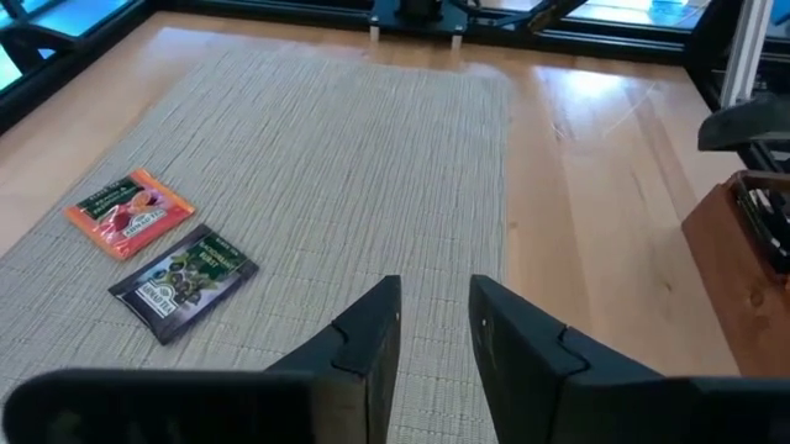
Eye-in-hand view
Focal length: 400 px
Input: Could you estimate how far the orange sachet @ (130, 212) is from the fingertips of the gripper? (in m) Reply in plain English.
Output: Approximately 0.314 meters.
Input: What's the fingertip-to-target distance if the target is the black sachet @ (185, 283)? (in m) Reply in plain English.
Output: 0.242 meters away.
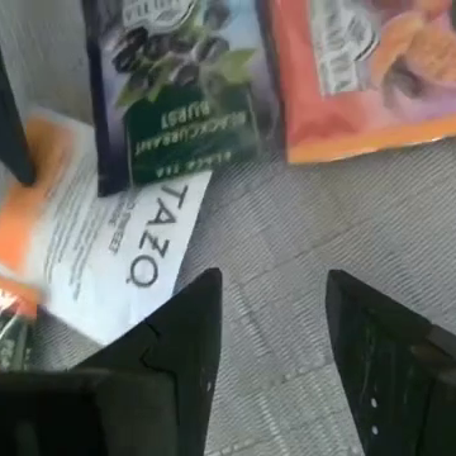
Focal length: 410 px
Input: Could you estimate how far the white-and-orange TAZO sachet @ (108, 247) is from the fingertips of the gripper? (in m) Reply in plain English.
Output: Approximately 0.058 meters.
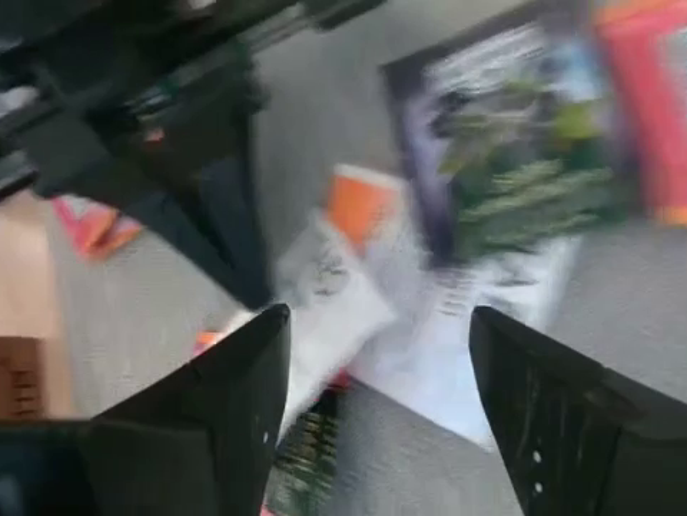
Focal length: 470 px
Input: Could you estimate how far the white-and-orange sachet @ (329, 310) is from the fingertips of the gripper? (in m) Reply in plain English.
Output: Approximately 0.044 meters.
